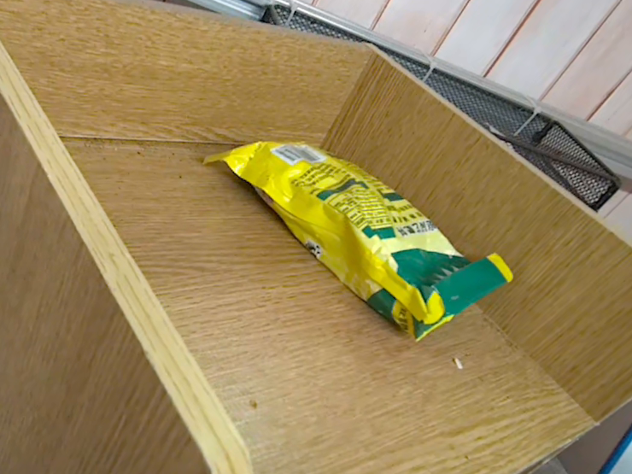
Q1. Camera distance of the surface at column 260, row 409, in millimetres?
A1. I'd estimate 232 mm.

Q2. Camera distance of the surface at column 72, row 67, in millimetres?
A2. I'd estimate 277 mm.

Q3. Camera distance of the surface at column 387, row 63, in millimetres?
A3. I'd estimate 408 mm.

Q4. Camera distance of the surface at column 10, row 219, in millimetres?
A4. I'd estimate 169 mm.

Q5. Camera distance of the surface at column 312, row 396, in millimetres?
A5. I'd estimate 254 mm.

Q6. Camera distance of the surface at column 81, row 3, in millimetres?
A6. I'd estimate 265 mm.

